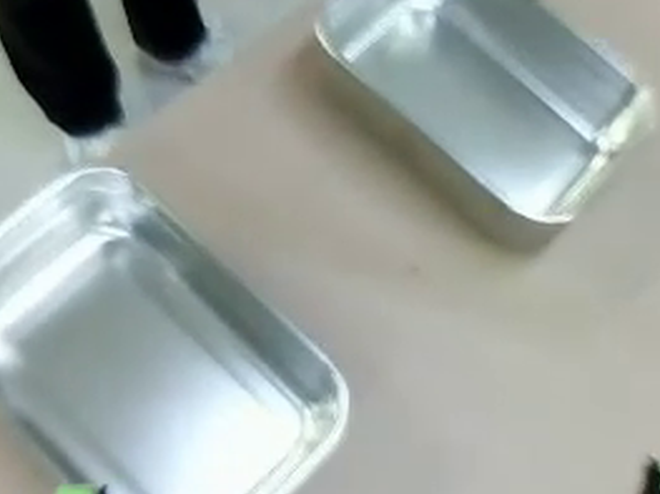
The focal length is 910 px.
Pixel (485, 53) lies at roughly five hundred fifty-nine millimetres from the camera.
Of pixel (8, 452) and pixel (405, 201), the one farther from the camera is pixel (405, 201).
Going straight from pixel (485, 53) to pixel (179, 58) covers one thousand fifty-eight millimetres.
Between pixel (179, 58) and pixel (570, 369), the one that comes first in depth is pixel (570, 369).
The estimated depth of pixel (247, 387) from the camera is four hundred fifty-seven millimetres.
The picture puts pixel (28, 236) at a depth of four hundred thirty-eight millimetres.
